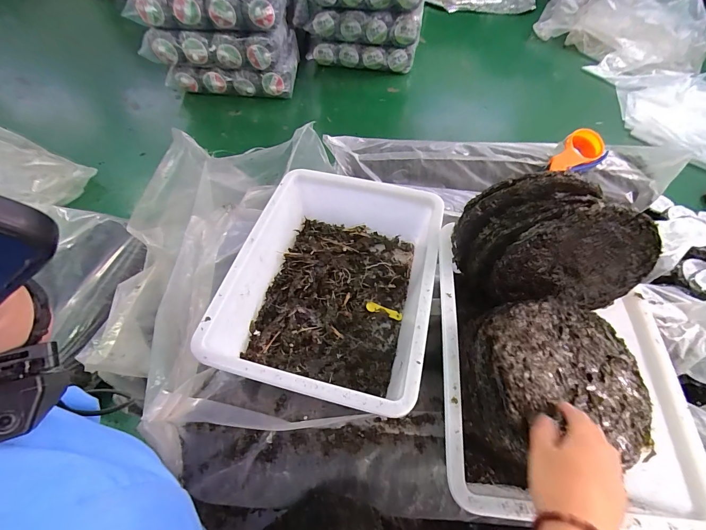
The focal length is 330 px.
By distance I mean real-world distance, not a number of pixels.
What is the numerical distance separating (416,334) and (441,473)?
7.89 inches

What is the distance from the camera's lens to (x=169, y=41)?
1.607m

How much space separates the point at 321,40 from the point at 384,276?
2013 millimetres

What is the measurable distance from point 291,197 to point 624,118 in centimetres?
258.7

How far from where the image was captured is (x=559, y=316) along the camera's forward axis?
43.0cm

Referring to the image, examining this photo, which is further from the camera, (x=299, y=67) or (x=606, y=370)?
(x=299, y=67)

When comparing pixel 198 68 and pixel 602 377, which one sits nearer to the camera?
pixel 602 377

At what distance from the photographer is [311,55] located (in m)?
2.002

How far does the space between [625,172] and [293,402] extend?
2.966 feet

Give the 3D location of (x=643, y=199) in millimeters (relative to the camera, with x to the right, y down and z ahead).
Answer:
(686, -154, 791)

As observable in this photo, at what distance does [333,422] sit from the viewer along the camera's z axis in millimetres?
450

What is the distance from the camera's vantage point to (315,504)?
1.469 ft

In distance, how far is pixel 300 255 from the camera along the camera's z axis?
57.6cm

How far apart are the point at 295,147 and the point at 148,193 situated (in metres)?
0.435

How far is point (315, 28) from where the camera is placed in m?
2.033

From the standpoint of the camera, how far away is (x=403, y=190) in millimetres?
570

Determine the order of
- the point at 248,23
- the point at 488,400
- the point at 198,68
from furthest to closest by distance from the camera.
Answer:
the point at 198,68 → the point at 248,23 → the point at 488,400

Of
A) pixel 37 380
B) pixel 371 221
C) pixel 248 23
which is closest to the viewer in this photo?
pixel 37 380

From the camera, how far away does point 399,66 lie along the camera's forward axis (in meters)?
2.238

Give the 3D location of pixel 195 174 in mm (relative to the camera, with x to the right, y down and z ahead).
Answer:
(-450, -259, 956)

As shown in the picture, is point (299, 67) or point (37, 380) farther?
point (299, 67)

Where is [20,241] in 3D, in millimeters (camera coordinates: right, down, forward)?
(-92, -6, 93)

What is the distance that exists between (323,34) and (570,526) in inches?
94.87
